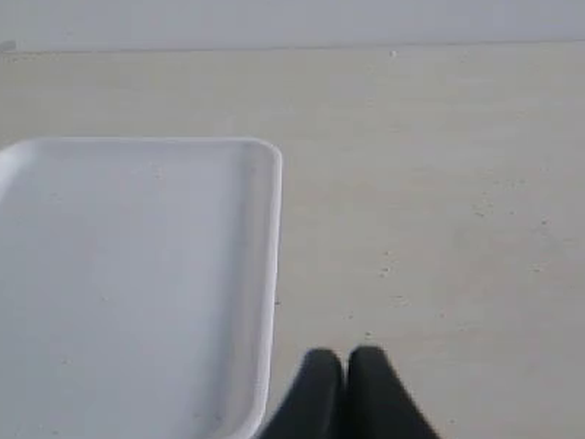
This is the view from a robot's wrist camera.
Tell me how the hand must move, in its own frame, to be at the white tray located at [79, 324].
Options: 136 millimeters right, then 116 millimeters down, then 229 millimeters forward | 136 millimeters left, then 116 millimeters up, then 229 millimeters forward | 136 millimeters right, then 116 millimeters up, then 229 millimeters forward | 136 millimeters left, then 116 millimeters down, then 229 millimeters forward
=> 136 millimeters left, then 116 millimeters down, then 229 millimeters forward
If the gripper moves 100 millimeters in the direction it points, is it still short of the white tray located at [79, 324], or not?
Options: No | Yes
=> Yes
